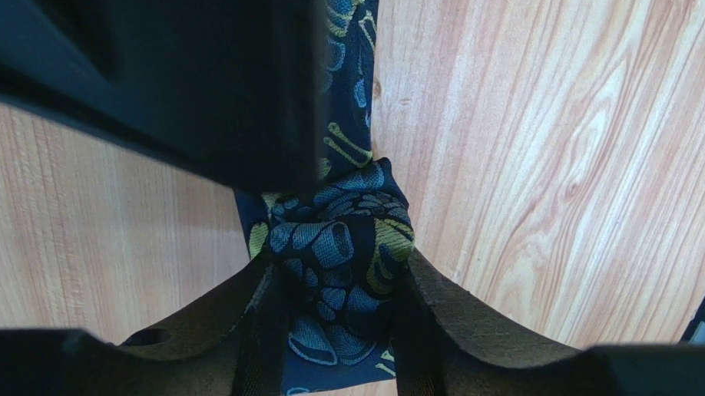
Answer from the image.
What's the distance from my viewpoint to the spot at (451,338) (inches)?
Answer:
around 3.0 inches
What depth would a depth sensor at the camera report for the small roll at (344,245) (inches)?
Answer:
around 4.6 inches
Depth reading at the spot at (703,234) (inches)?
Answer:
around 7.3 inches
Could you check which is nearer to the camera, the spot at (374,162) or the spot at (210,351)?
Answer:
the spot at (210,351)
